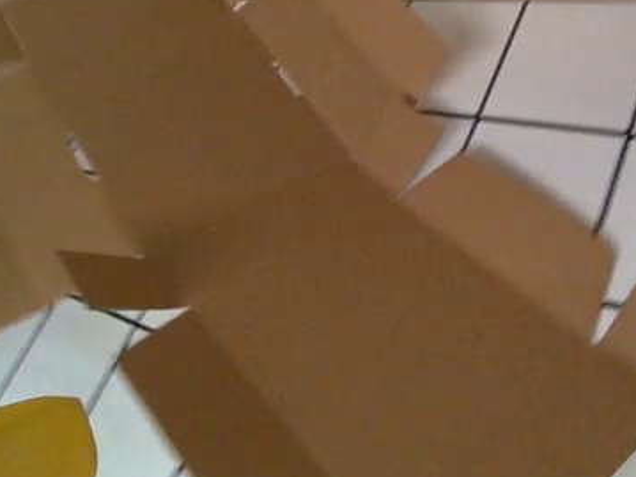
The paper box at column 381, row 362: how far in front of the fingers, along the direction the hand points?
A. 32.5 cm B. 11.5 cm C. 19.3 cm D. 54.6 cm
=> C
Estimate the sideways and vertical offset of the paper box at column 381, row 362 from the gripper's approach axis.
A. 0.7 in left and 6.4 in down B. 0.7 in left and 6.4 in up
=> A
